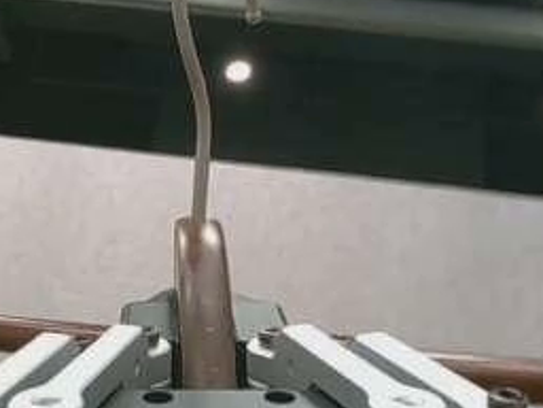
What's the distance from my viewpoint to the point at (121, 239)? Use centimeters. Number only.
238.2
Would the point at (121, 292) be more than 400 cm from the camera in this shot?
Nope
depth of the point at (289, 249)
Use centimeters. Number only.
240.5
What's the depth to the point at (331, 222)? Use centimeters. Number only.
244.4
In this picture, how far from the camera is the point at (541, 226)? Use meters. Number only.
2.498
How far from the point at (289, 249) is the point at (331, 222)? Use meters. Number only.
0.149
